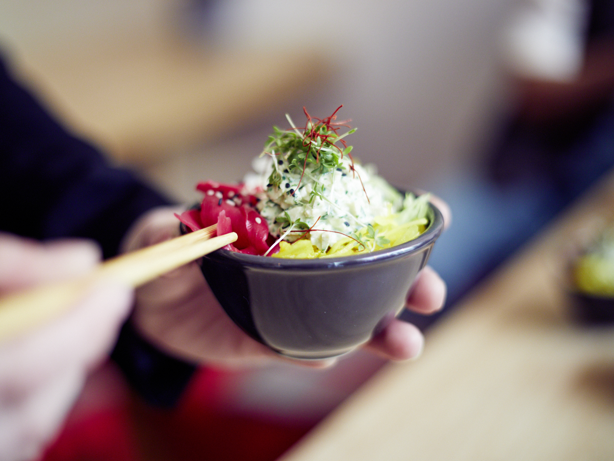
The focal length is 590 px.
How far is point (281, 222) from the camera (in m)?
0.30
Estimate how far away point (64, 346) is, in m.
0.23
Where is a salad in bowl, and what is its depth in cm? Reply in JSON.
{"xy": [313, 242], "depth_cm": 29.6}
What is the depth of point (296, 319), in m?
0.28
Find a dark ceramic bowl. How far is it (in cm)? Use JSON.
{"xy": [317, 294], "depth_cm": 26.5}
